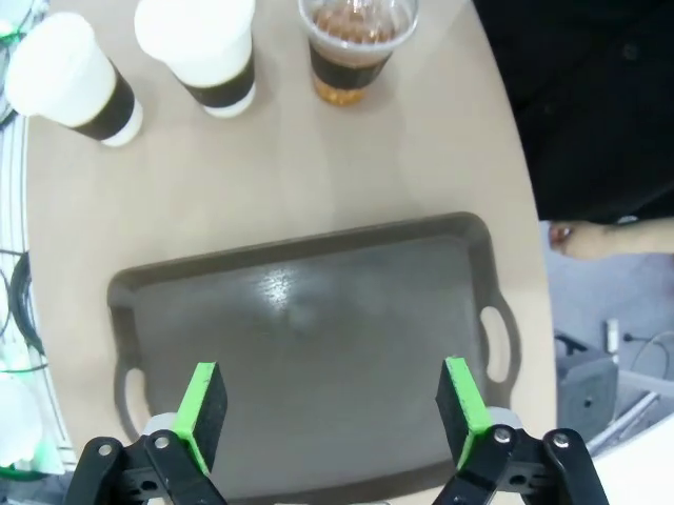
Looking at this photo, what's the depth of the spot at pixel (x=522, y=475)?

around 8.4 cm

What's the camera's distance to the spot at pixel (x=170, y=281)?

around 35.7 cm

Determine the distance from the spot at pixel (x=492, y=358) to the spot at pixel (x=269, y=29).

around 44.6 cm

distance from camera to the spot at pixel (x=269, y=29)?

around 37.6 cm

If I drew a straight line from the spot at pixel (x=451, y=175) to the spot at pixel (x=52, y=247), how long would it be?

around 45.6 cm

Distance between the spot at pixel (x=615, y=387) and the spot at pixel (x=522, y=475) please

around 130.5 cm

